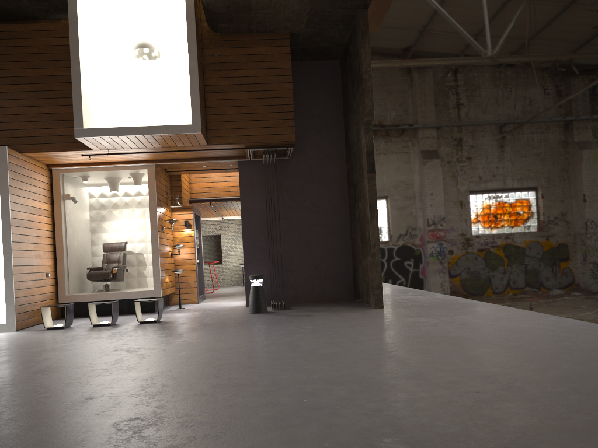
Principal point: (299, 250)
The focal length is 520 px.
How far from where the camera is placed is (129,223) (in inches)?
474

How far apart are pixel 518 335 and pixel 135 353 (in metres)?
4.14

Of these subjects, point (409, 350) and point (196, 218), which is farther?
point (196, 218)

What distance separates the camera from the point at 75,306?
1049 centimetres

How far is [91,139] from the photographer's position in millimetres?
8410

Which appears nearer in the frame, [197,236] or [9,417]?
[9,417]

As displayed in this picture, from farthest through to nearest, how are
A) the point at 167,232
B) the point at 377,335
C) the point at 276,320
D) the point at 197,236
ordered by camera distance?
the point at 197,236 → the point at 167,232 → the point at 276,320 → the point at 377,335

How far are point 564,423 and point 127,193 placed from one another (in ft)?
36.1

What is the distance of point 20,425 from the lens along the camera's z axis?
324 cm

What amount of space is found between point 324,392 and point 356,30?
7364 millimetres

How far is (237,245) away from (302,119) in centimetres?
988

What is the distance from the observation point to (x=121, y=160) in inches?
399

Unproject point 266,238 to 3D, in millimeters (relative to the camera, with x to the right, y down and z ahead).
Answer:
(-685, -240, 10741)

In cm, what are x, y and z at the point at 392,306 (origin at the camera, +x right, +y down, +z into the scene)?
(164, 100, 910)

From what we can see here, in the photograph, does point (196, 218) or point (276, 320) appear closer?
point (276, 320)

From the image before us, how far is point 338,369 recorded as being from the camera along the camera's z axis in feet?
14.2

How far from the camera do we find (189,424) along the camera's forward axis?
307 cm

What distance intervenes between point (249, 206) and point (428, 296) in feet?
13.6

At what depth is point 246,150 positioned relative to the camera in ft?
31.5

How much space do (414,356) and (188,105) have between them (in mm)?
7315

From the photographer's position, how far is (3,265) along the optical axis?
8.54 meters

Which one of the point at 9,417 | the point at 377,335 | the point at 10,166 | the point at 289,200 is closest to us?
the point at 9,417

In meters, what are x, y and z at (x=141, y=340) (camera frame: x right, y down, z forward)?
(-2.05, 1.17, 6.70)
